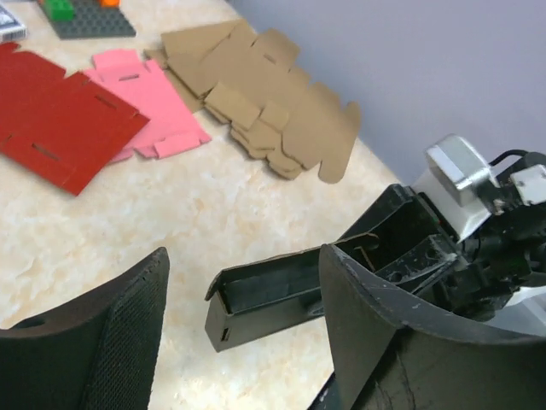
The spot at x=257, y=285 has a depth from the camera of 10.9 inches.
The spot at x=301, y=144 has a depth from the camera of 26.4 inches.
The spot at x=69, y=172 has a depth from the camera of 16.2 inches.
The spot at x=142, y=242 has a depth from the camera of 17.0 inches.
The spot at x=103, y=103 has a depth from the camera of 19.3 inches.
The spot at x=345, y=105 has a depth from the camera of 32.3 inches.
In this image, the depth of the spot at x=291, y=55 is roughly 31.7 inches.
